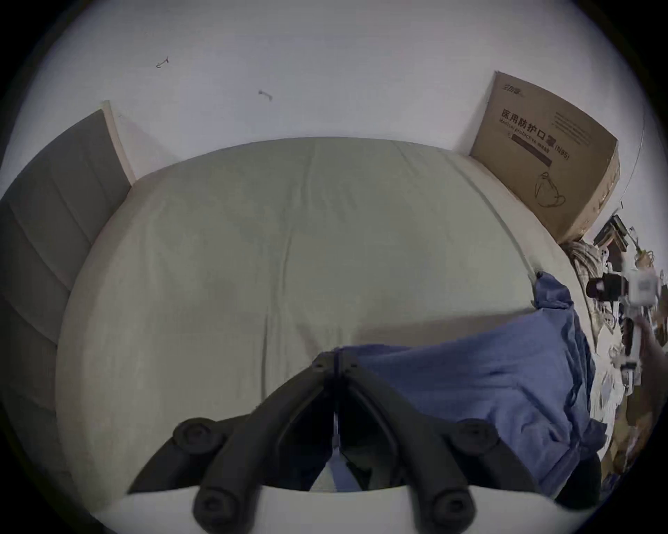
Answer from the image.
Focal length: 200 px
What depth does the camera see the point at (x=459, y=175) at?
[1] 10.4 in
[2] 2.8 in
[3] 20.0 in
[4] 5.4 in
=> [3] 20.0 in
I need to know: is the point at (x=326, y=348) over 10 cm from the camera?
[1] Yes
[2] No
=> [1] Yes
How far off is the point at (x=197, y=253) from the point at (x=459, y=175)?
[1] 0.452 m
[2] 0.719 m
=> [2] 0.719 m
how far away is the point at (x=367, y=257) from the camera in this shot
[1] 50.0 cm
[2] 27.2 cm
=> [2] 27.2 cm
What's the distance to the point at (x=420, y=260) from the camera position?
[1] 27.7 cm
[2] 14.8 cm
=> [1] 27.7 cm
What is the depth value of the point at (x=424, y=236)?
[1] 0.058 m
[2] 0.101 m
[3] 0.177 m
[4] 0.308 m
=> [4] 0.308 m
